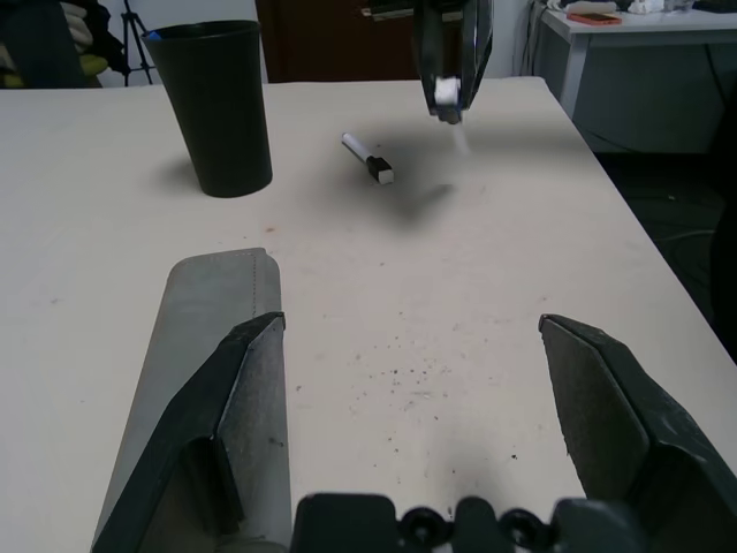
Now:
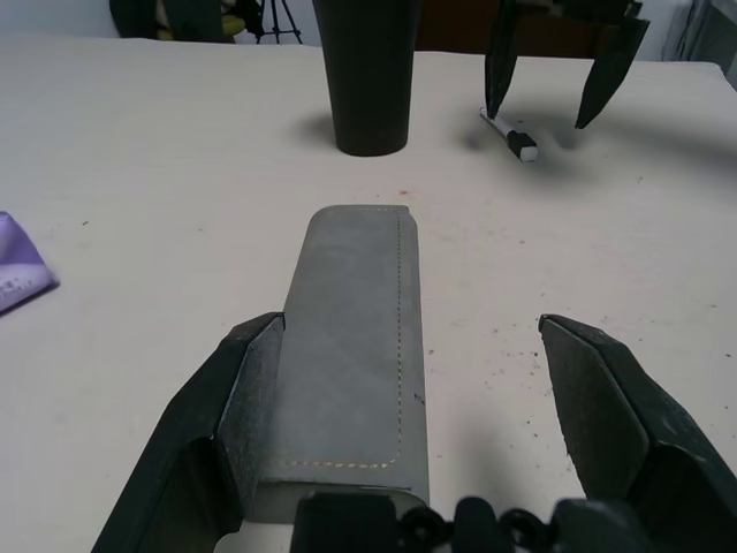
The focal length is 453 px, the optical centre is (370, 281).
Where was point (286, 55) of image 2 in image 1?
[147, 98]
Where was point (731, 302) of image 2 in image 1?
[558, 292]
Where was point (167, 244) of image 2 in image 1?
[16, 321]
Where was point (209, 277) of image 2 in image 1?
[65, 350]
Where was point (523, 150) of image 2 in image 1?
[380, 174]
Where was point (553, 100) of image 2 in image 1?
[408, 122]
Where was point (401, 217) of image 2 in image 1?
[257, 260]
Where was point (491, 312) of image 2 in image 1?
[354, 338]
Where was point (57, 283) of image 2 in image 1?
out of view
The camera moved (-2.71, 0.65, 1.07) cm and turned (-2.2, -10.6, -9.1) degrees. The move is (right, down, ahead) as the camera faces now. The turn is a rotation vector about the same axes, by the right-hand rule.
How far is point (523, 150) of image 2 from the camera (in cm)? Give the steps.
In image 1: (380, 174)
Lens distortion: small
Corrected for the turn = (380, 174) rotated by (2.2, 10.6, 9.1) degrees = (484, 162)
Parallax in x = 484 - 523 = -39 px
Pixels from centre = 484 - 370 = 114 px
Depth = (focal length · move right - pixels from centre · move ahead) / parallax = (453 · (-2.71) - 114 · 1.07) / (-39) = (-1227.63 - 121.98) / (-39) = -1349.61 / (-39) = 34.6 cm
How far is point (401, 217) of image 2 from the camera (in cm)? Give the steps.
In image 1: (257, 260)
Lens distortion: small
Corrected for the turn = (257, 260) rotated by (2.2, 10.6, 9.1) degrees = (348, 233)
Parallax in x = 348 - 401 = -53 px
Pixels from centre = 348 - 370 = -22 px
Depth = (focal length · move right - pixels from centre · move ahead) / parallax = (453 · (-2.71) - (-22) · 1.07) / (-53) = (-1227.63 - (-23.54)) / (-53) = -1204.09 / (-53) = 22.7 cm
